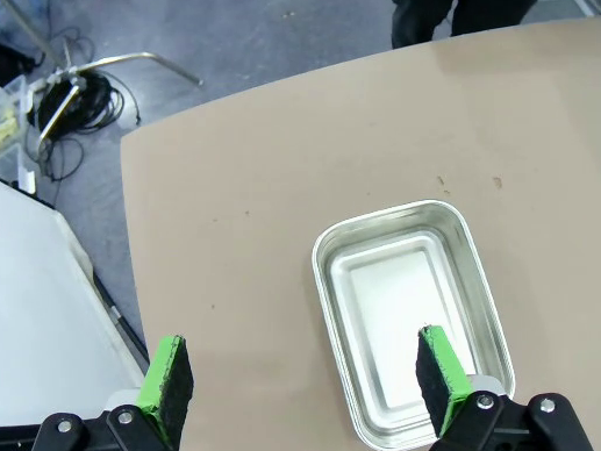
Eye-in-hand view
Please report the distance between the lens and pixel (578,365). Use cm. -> Approximately 31.3cm
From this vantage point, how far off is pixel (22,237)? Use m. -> Approximately 1.111m
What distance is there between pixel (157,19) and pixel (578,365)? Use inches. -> Approximately 78.4in
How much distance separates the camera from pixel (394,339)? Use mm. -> Approximately 348mm
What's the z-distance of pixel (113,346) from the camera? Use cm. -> Approximately 121.1cm
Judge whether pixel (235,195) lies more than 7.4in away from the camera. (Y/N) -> Y
